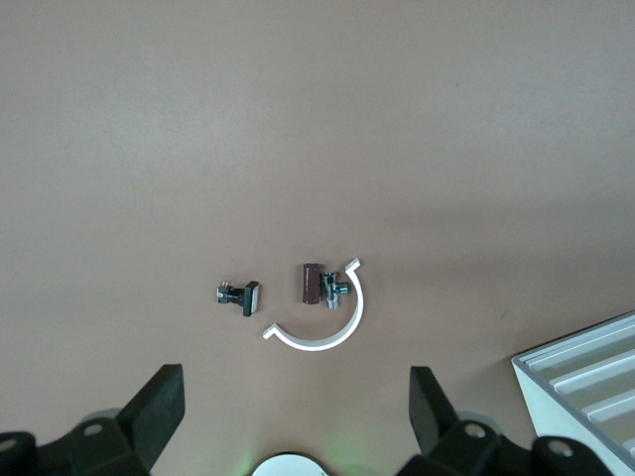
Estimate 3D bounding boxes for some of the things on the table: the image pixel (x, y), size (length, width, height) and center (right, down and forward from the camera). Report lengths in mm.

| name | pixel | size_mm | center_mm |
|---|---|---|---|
| dark brown cylinder | [312, 287] | [63, 28, 26] | [-8, 71, 616] |
| white curved plastic part | [340, 336] | [195, 93, 21] | [15, 129, 630] |

